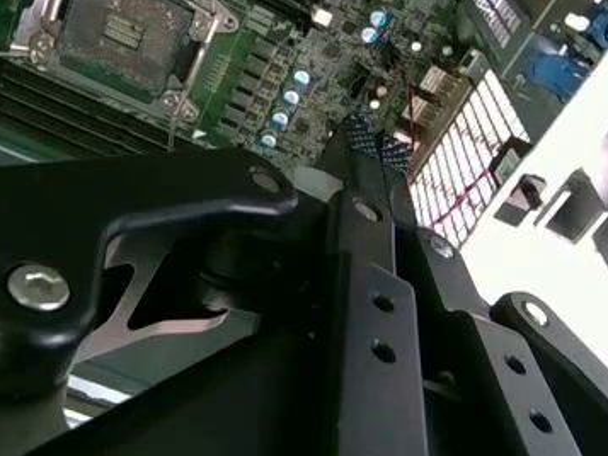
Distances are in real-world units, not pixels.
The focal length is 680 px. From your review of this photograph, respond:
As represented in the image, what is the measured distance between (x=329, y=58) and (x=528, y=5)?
127 millimetres

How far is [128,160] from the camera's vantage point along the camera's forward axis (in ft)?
0.335

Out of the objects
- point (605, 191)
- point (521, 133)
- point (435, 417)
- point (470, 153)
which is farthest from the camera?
point (605, 191)

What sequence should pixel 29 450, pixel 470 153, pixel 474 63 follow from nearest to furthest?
pixel 29 450
pixel 470 153
pixel 474 63

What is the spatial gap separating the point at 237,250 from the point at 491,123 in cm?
19.8

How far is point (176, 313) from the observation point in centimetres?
11.0

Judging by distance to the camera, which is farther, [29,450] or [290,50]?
[290,50]

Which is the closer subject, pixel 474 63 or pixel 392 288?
pixel 392 288

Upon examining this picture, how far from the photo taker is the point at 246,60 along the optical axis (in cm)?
34.9

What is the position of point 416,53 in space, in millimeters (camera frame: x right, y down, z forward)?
(57, -89, 342)

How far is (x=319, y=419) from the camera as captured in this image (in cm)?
7.1

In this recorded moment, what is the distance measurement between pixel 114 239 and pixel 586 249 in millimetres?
398

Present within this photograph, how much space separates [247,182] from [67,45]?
0.275 meters

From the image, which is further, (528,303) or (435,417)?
(528,303)

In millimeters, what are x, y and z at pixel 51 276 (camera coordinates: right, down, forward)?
(-28, 5, 75)

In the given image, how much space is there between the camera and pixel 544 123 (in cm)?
23.2

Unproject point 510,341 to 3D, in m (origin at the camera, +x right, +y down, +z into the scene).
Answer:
(0.030, 0.016, 0.099)

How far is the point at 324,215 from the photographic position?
0.120 metres

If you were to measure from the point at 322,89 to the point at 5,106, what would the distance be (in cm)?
17.3

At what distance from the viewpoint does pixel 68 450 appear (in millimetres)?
63

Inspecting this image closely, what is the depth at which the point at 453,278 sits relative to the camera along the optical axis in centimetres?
11.7

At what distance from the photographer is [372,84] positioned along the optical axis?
353 mm

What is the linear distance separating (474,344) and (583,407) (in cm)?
2.2
